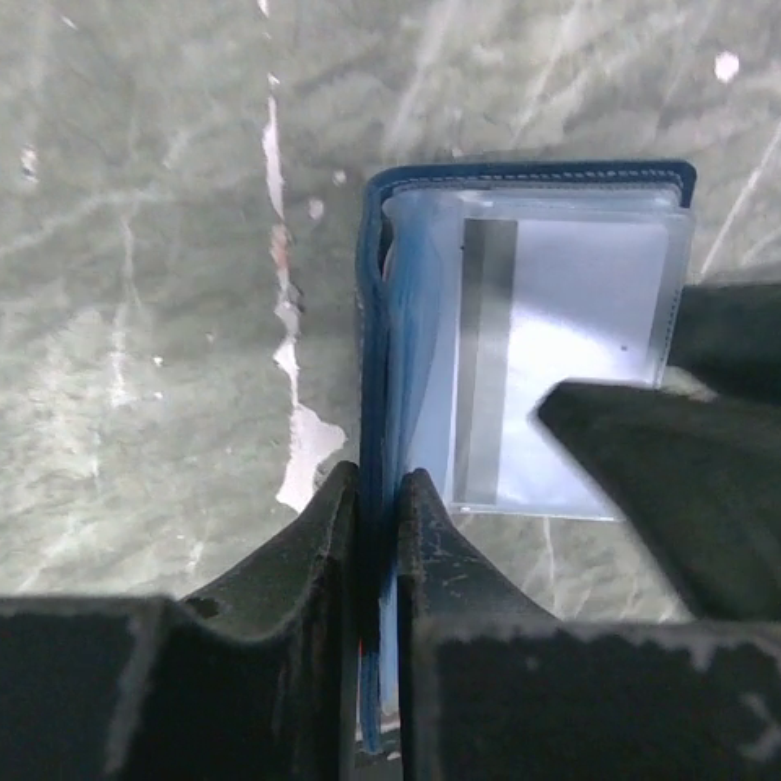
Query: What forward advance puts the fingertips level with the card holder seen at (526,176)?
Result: 0.068 m
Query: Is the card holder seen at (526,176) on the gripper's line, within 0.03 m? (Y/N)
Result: N
